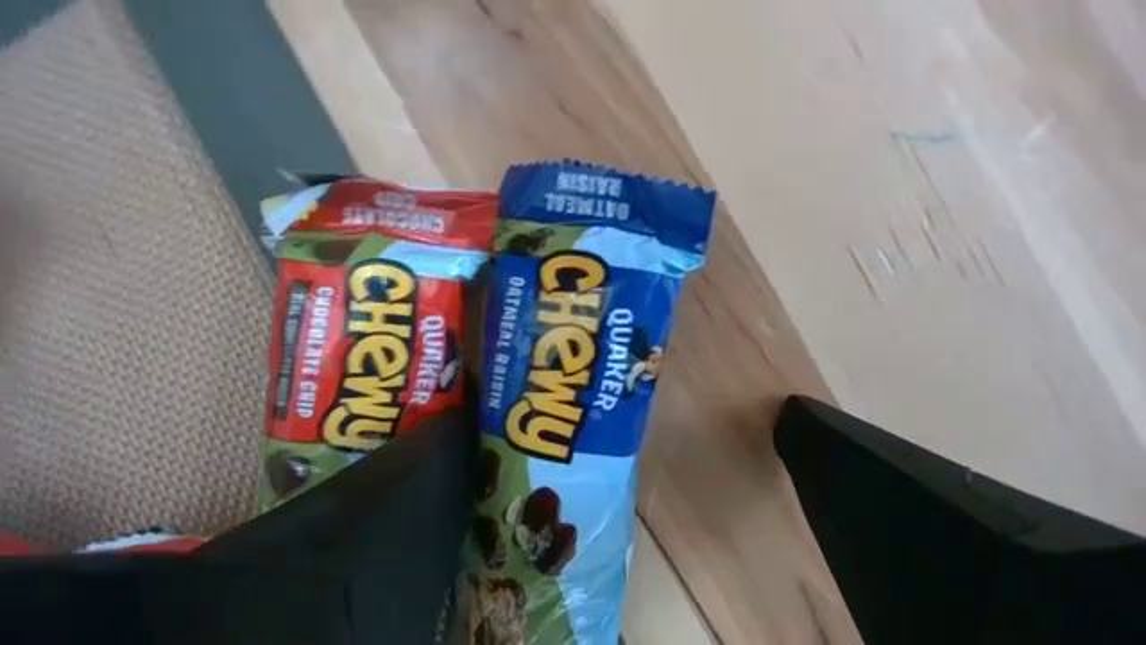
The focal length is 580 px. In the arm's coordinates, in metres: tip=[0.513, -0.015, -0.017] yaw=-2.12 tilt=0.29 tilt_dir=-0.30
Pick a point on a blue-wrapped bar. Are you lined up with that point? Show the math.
Blue-wrapped bar: pixel (564, 387)
Going straight down, the gripper lands at: (638, 422)
Gap right in the image ≈ -0.011 m
Gap up in the image ≈ 0.012 m
Image right, in the arm's axes = (cos(yaw), sin(yaw)) = (cos(-2.12), sin(-2.12)) = (-0.522, -0.853)
Image up, in the arm's axes = (-sin(yaw), cos(yaw)) = (0.853, -0.522)
Move = gap right × image right + gap up × image up = -0.011 × (-0.522, -0.853) + 0.012 × (0.853, -0.522) = (0.016, 0.003) m
Target = tip + move = (0.513, -0.015) + (0.016, 0.003) = (0.529, -0.012) m
Distance to move = √(0.016² + 0.003²) = 0.016 m
Lined up (within 0.02 m)? 0.016 < 0.02, so yes
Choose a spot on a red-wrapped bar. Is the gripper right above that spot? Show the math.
Red-wrapped bar: pixel (359, 341)
Going straight down, the gripper lands at: (638, 422)
Gap right in the image ≈ -0.041 m
Gap up in the image ≈ 0.018 m
Image right, in the arm's axes = (cos(yaw), sin(yaw)) = (cos(-2.12), sin(-2.12)) = (-0.522, -0.853)
Image up, in the arm's axes = (-sin(yaw), cos(yaw)) = (0.853, -0.522)
Move = gap right × image right + gap up × image up = -0.041 × (-0.522, -0.853) + 0.018 × (0.853, -0.522) = (0.037, 0.026) m
Target = tip + move = (0.513, -0.015) + (0.037, 0.026) = (0.550, 0.011) m
Distance to move = √(0.037² + 0.026²) = 0.045 m
Lined up (within 0.02 m)? 0.045 ≥ 0.02, so no
